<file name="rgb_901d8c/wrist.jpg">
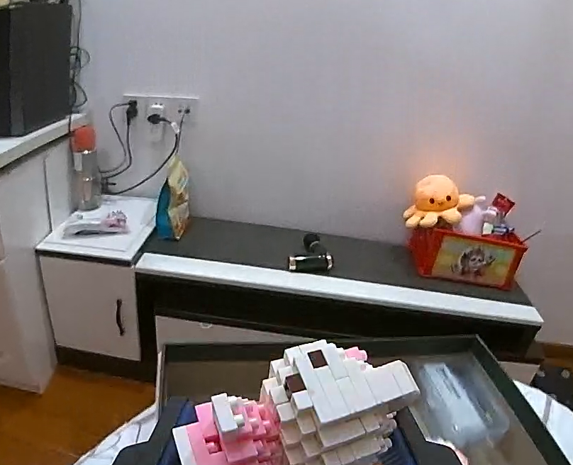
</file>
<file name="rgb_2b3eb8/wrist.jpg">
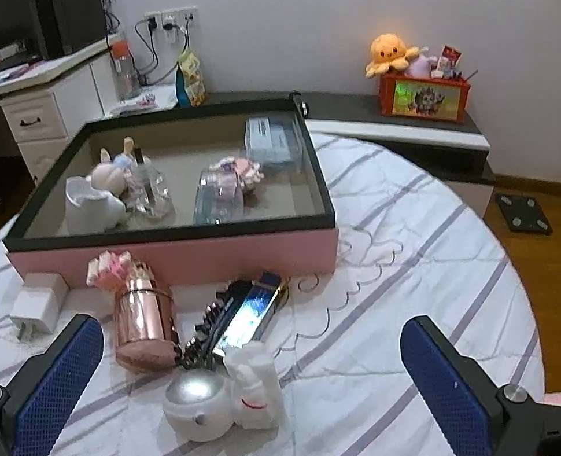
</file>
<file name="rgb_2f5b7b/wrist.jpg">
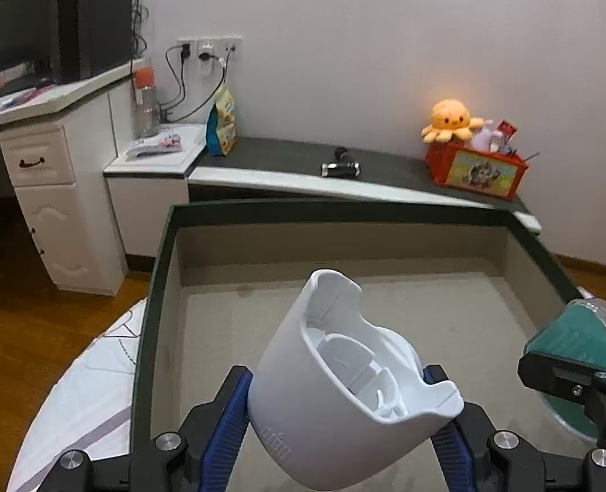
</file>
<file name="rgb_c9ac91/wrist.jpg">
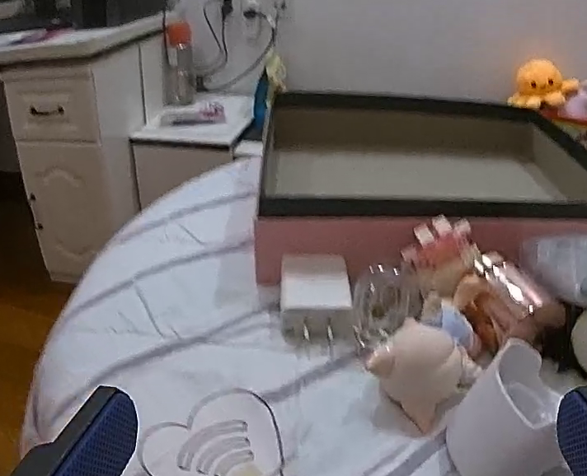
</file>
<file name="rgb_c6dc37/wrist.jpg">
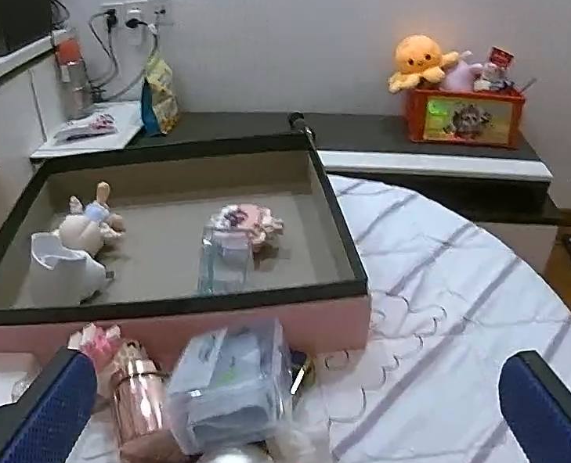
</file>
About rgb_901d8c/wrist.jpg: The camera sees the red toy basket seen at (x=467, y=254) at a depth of 1.22 m.
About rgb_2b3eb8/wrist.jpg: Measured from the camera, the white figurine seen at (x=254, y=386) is 0.18 m away.
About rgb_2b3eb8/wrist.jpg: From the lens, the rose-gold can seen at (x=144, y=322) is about 0.21 m away.
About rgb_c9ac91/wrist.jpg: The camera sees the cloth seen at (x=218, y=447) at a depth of 0.21 m.
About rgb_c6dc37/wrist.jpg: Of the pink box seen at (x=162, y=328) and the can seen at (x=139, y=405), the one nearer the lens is the can.
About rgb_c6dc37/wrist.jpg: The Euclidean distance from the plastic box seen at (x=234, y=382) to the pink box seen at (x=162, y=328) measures 0.09 m.
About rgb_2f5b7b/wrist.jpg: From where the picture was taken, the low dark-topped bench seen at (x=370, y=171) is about 1.14 m away.
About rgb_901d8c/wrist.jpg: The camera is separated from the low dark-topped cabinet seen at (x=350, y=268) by 1.24 m.
